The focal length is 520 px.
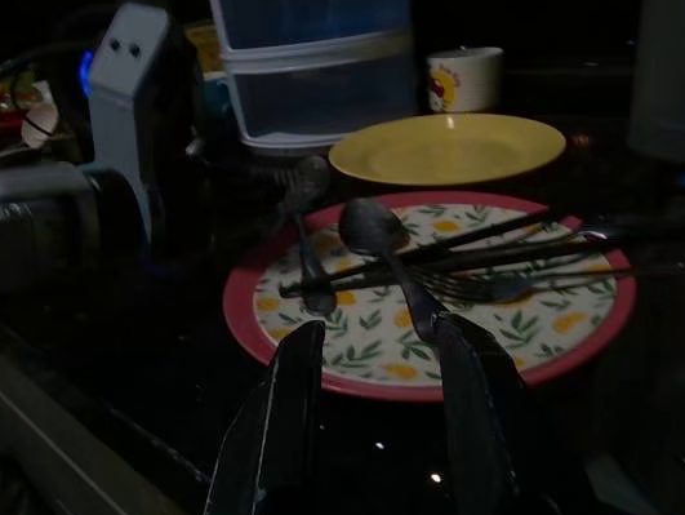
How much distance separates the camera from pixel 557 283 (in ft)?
0.868

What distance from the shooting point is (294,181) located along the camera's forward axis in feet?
1.488

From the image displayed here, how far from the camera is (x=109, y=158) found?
0.279 meters

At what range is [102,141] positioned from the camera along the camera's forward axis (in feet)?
0.910

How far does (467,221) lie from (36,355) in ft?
0.904

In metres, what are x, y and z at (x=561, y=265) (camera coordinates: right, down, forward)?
(0.118, 0.004, 0.277)

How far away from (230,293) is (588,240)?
8.01 inches

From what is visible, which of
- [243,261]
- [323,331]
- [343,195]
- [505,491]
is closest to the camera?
[505,491]

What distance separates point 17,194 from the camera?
23.9 cm

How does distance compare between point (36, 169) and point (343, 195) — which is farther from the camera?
point (343, 195)

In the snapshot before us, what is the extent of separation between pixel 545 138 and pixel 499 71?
0.481ft

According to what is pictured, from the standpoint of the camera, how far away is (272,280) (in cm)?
31.1

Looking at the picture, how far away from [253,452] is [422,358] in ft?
0.560

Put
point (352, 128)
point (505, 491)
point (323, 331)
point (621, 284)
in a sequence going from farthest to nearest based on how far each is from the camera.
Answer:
1. point (352, 128)
2. point (621, 284)
3. point (323, 331)
4. point (505, 491)

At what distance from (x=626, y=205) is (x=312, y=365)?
1.179 ft

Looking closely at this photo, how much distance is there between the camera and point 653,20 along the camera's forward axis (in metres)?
0.376

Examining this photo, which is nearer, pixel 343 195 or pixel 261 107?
pixel 343 195

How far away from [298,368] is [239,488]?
0.076 ft

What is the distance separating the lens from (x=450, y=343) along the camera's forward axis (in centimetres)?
9.8

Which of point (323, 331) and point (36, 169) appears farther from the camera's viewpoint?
point (36, 169)

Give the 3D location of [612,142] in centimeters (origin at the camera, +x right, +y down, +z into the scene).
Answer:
(25.1, -10.7, 47.7)

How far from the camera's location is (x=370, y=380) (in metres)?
0.220

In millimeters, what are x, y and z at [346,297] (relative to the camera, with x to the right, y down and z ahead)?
(2, 22, 285)
